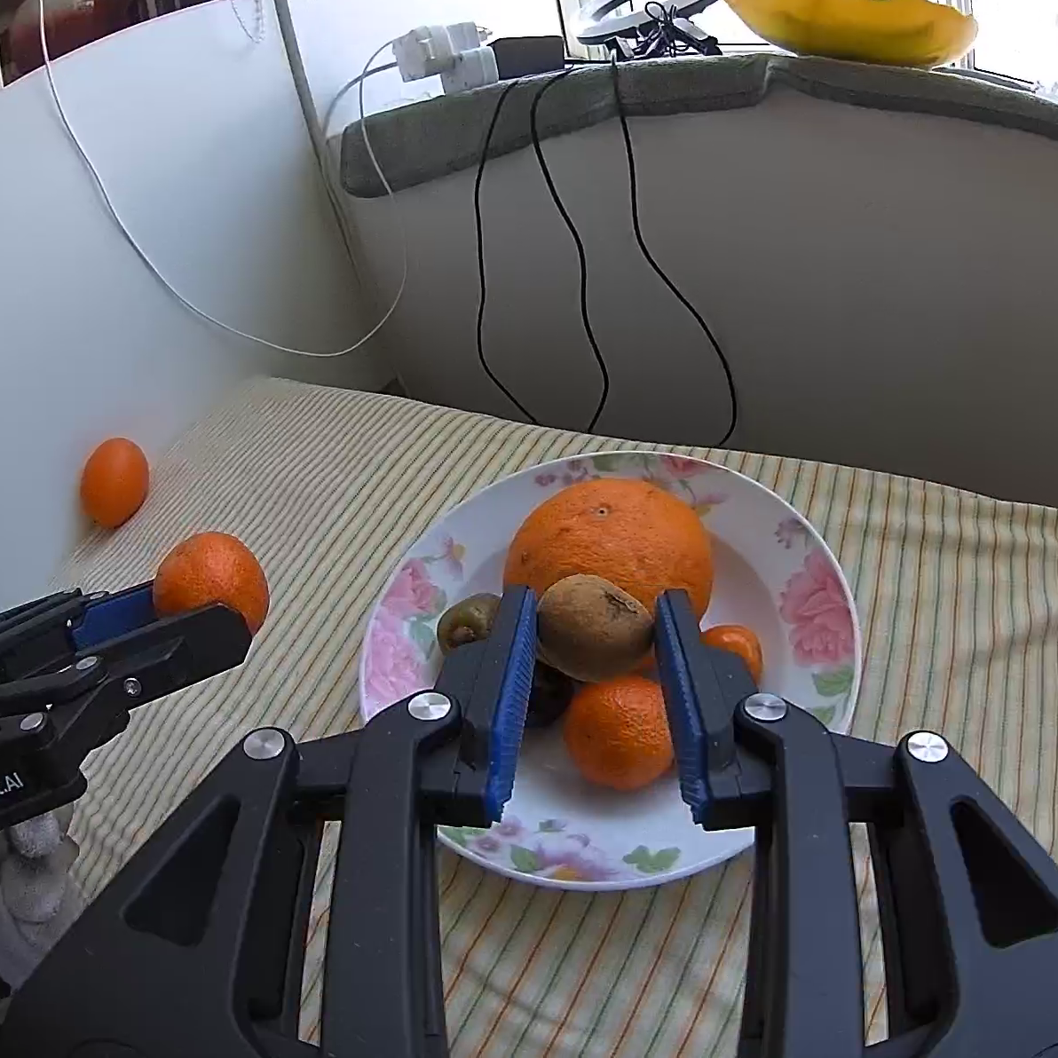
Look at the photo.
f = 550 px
What's the z-distance of the big orange at (622, 531) from the camera? (in centimetres) Number only.
16.8
What's the z-distance of the brown kiwi at (593, 631) from the camera? (in centimetres) Number only.
11.4
What's the z-distance of the orange fruit at (209, 571) from the camera? (in centimetres) Number only.
11.9
What's the z-distance of the flowered plate at (564, 831) from the camera? (in centimetres) Number only.
13.6
